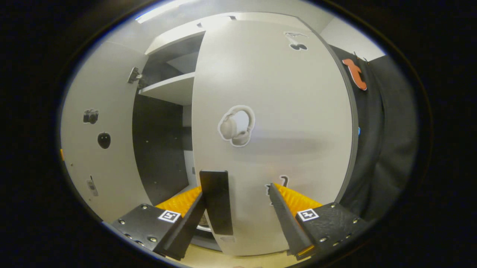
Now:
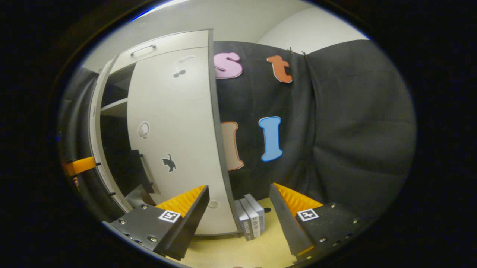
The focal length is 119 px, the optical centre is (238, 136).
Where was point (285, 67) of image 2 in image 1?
[359, 72]
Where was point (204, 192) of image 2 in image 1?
on the gripper
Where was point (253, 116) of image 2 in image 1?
hidden
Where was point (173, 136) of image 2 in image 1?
[301, 143]
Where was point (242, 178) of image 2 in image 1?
hidden
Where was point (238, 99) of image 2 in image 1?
hidden
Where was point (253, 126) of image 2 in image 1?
hidden
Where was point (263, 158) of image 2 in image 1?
hidden
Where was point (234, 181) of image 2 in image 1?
hidden
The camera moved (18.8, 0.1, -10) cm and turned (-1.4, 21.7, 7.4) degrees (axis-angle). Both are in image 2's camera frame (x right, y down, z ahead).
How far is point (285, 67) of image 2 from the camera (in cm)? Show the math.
Match in image 1: (359, 72)
Lens distortion: too large to triangulate
Estimated depth ≈ 65.5 cm
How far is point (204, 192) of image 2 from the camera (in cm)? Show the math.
Match in image 1: it moves with the camera, so can't triangulate
Estimated depth ≈ 12.4 cm
